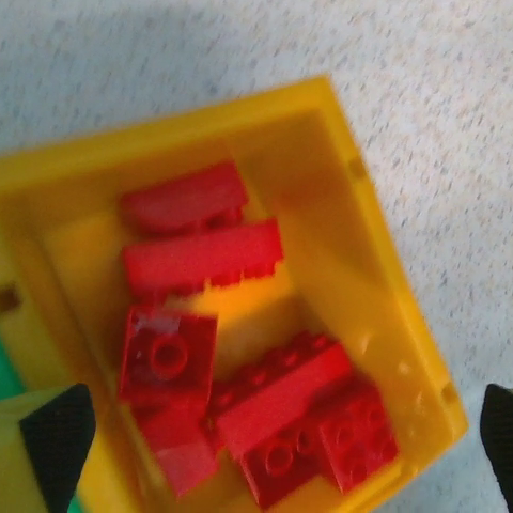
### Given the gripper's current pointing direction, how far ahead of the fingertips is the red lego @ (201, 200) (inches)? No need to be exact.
4

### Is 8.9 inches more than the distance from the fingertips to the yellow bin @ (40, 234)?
yep

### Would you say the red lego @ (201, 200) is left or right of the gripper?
left

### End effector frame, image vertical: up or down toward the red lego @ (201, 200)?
up

